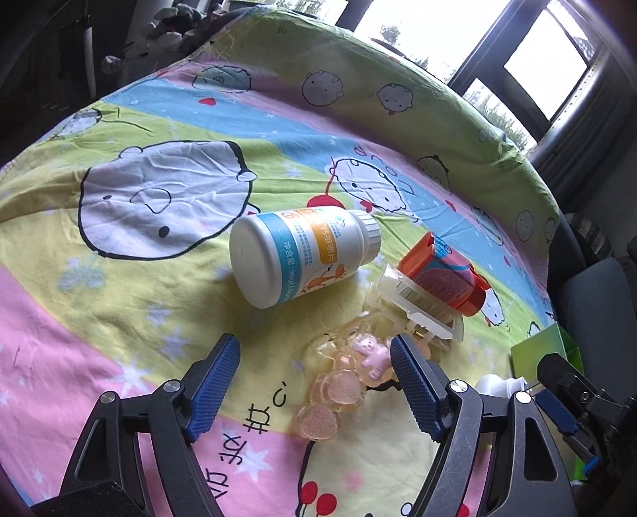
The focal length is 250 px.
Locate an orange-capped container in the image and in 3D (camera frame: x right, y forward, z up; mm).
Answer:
[442,271], at (98, 172, 1)

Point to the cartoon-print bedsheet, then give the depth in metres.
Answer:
[159, 278], 0.127 metres

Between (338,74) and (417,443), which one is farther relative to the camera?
(338,74)

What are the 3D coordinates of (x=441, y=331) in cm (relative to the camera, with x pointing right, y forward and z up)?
(9.0, 15.6, -4.3)

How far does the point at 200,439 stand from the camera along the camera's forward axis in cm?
8.8

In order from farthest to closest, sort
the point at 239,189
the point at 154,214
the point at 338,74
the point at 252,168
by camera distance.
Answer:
the point at 338,74, the point at 252,168, the point at 239,189, the point at 154,214

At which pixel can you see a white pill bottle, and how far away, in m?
[303, 259], 0.122 m

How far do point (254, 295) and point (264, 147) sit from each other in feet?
0.579

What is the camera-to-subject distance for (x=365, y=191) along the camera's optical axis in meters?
0.263

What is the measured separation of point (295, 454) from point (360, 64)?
0.563 meters

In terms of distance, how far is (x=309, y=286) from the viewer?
0.134 m

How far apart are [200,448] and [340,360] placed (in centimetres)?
8.5

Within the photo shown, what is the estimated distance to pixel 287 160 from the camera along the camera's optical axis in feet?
0.807

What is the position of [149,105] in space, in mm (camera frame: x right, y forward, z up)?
(-218, 210, 219)

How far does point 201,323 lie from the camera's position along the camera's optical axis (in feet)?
0.412

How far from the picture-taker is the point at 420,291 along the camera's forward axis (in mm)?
173

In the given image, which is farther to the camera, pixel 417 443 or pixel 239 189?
pixel 239 189

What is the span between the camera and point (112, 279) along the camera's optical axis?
11.2 cm

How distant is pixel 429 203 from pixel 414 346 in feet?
0.985

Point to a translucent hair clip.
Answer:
[339,394]

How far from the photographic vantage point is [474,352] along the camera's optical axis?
20.0cm
